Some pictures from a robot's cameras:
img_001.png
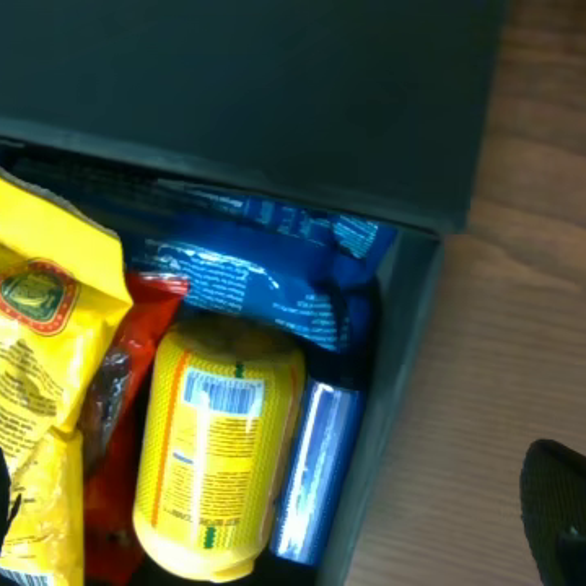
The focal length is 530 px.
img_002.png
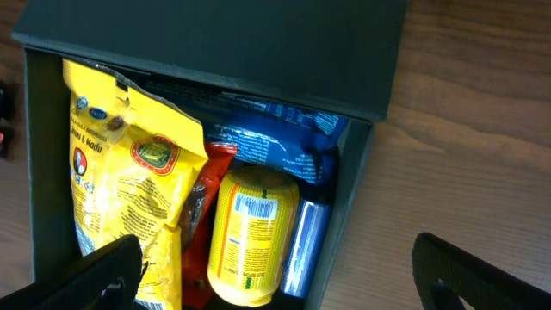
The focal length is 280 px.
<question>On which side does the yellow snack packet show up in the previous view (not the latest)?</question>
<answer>Left.</answer>
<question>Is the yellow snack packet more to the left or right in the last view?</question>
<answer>Left.</answer>
